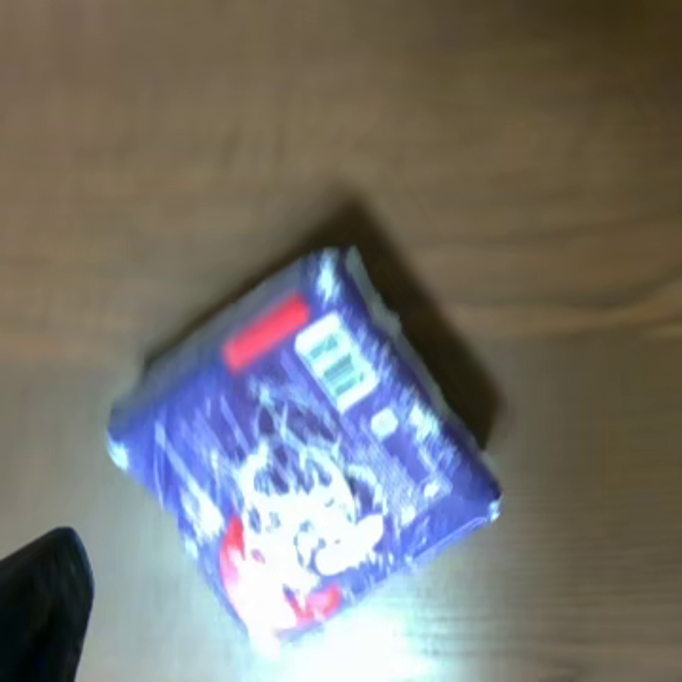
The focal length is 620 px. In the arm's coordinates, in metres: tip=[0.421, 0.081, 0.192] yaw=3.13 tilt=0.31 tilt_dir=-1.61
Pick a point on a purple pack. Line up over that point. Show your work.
Purple pack: pixel (287, 432)
Where the gripper would land: (380, 382)
Gap right in the image ≈ -0.037 m
Gap up in the image ≈ -0.019 m
Image right, in the arm's axes = (cos(yaw), sin(yaw)) = (cos(3.13), sin(3.13)) = (-1.000, 0.012)
Image up, in the arm's axes = (-sin(yaw), cos(yaw)) = (-0.012, -1.000)
Move = gap right · image right + gap up · image up = -0.037 · (-1.000, 0.012) + (-0.019) · (-0.012, -1.000) = (0.037, 0.019) m
New position = tip + move = (0.421, 0.081) + (0.037, 0.019) = (0.458, 0.100) m
Distance to move = √(0.037² + 0.019²) = 0.042 m
Lined up before the move (within 0.02 m)? 0.042 ≥ 0.02, so no
